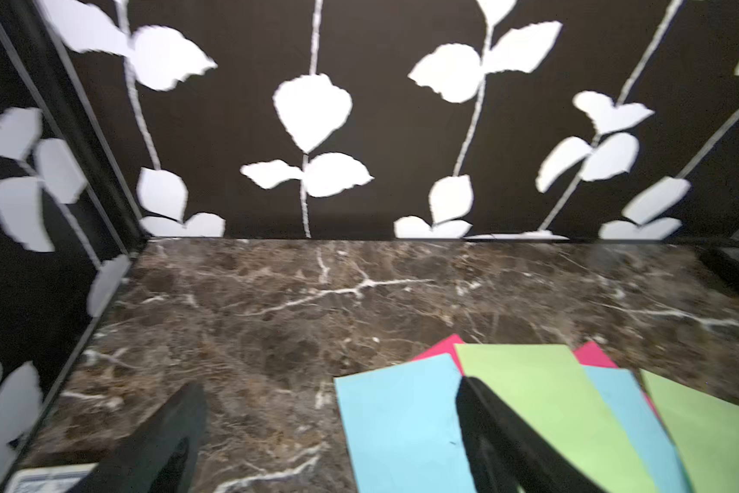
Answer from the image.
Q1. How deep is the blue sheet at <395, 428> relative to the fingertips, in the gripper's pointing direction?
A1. 0.118 meters more.

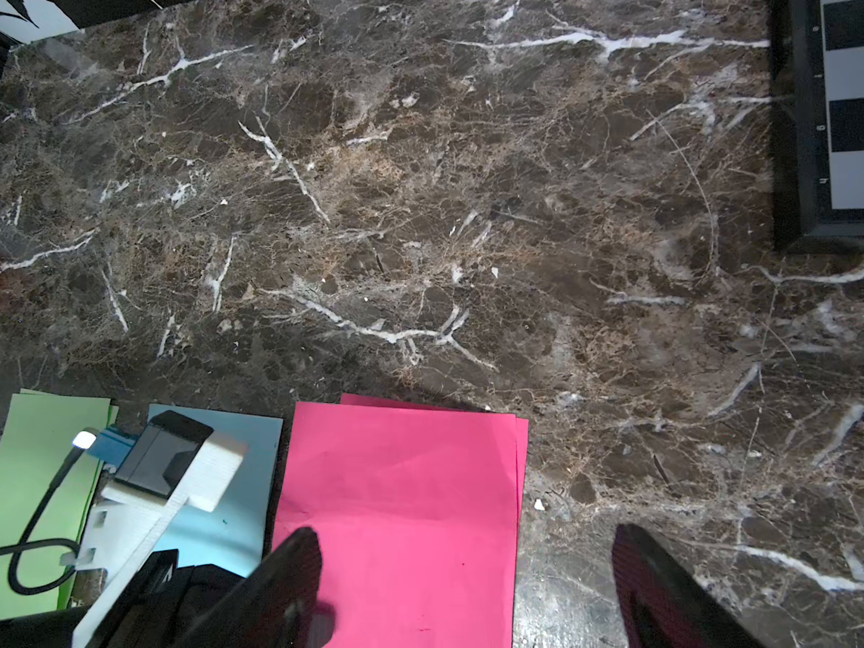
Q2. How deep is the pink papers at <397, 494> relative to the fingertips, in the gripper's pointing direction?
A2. 0.096 meters more.

